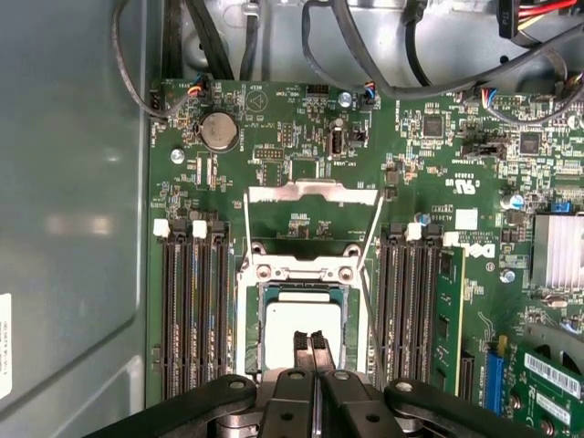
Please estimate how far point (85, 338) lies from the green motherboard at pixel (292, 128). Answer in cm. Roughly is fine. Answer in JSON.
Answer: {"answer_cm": 15}
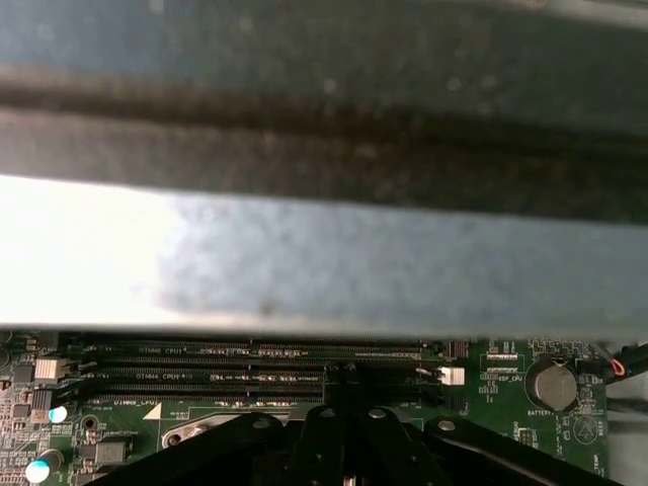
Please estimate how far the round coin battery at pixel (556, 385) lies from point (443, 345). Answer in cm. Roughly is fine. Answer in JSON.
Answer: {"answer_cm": 6}
